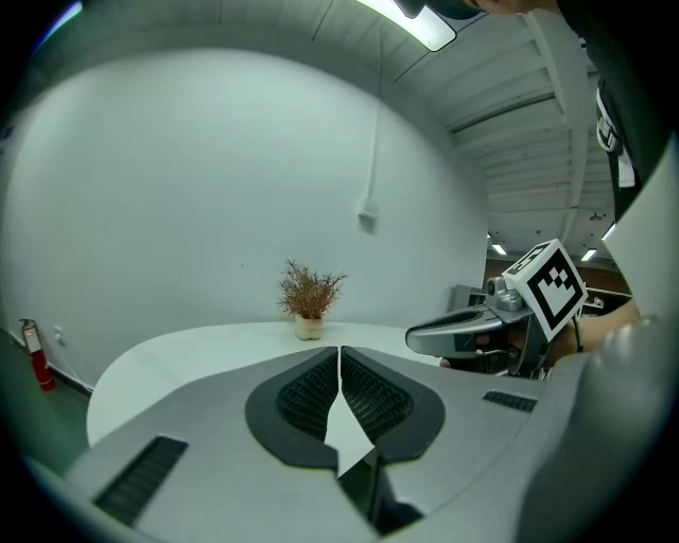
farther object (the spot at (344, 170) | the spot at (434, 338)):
the spot at (344, 170)
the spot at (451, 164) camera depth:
115.9 cm
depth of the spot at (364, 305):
84.5 cm
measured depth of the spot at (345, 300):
79.3 cm
